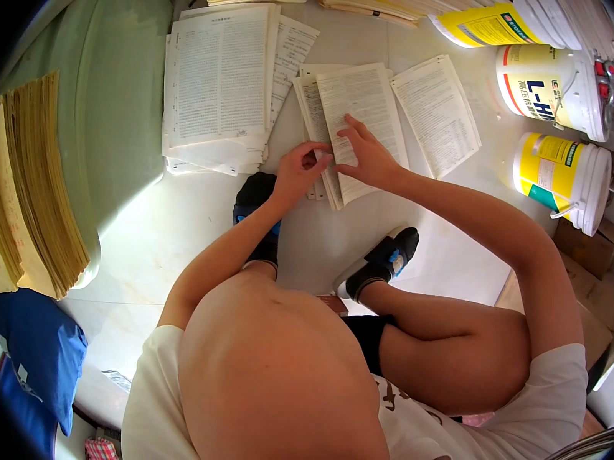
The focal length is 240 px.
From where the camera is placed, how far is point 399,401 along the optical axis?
0.195 meters

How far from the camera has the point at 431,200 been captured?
31.4 centimetres

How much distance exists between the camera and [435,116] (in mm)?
491

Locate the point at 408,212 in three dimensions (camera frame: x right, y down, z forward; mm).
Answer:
(270, -48, 585)

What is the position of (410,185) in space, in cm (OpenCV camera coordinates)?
(15.9, -7.0, 33.8)

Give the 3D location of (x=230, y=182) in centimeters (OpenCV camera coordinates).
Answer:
(-16.4, -9.9, 47.6)

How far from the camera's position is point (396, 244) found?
57.4 cm

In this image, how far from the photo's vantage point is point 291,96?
0.425 m

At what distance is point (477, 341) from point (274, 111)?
515 mm

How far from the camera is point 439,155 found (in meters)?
0.537

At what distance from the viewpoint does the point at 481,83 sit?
530mm

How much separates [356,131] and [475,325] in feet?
1.270

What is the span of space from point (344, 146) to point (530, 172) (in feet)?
2.275

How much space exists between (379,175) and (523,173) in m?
0.678

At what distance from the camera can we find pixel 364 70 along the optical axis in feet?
1.373

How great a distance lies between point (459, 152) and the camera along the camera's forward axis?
1.779 ft

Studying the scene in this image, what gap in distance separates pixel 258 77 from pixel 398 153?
359 mm

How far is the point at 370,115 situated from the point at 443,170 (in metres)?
0.271
